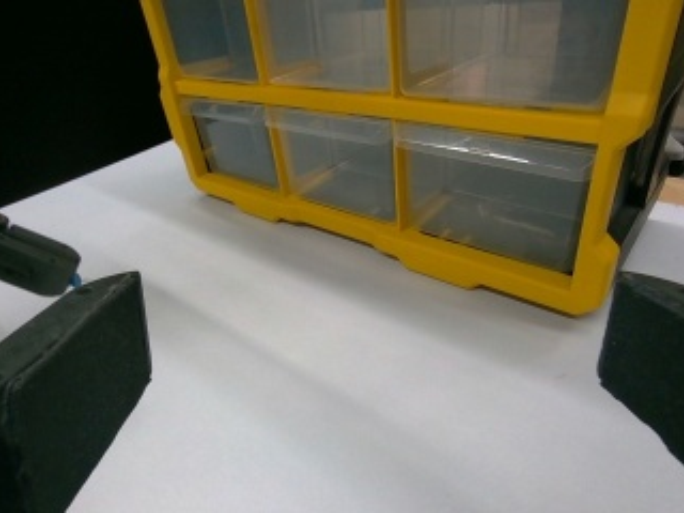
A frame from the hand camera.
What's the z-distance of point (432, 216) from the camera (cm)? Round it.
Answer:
32
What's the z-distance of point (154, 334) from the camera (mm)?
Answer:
307
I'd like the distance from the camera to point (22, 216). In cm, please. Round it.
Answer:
50
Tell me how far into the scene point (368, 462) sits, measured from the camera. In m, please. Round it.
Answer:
0.21
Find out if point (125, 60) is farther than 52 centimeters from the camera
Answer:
Yep.
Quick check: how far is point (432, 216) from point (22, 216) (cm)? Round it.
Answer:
45
